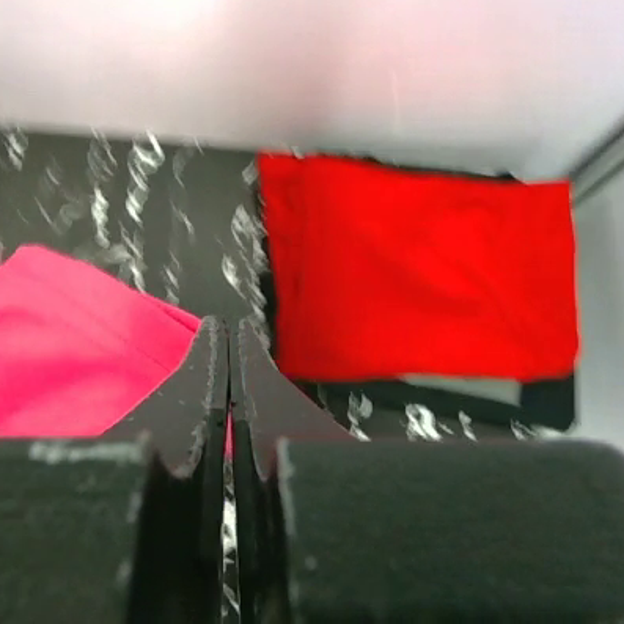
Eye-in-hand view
The direction the dark tray at [442, 396] must move sideways to be horizontally centred in the image is left.
Shifting the folded red t-shirt at [411, 263] onto where the dark tray at [442, 396] is means going, along the camera's axes, 33mm right, 113mm down and 22mm forward.
